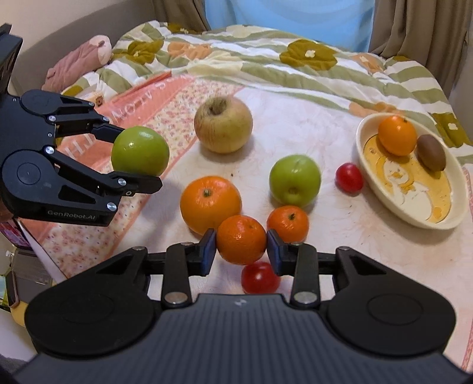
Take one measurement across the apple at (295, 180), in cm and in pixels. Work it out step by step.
Actual size ≈ 5.1 cm
Endpoints: (269, 180), (320, 180)
Size in the image = 320 - 269 = 51 px
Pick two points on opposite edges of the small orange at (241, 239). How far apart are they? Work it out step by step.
Actual size ≈ 3.2 cm
Endpoints: (241, 215), (241, 265)
Size in the image = 265 - 215 = 50 px
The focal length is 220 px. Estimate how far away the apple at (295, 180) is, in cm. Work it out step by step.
Depth = focal length * actual size / size in the image = 220 * 5.1 / 51 = 22.0 cm
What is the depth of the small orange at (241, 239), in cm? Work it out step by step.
Depth = focal length * actual size / size in the image = 220 * 3.2 / 50 = 14.1 cm
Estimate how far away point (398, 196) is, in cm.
22.0
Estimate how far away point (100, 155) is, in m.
0.28
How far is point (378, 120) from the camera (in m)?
0.27
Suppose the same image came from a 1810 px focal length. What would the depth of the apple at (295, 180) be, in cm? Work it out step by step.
Depth = focal length * actual size / size in the image = 1810 * 5.1 / 51 = 181.0 cm
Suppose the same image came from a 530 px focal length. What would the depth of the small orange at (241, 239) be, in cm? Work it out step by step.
Depth = focal length * actual size / size in the image = 530 * 3.2 / 50 = 33.9 cm
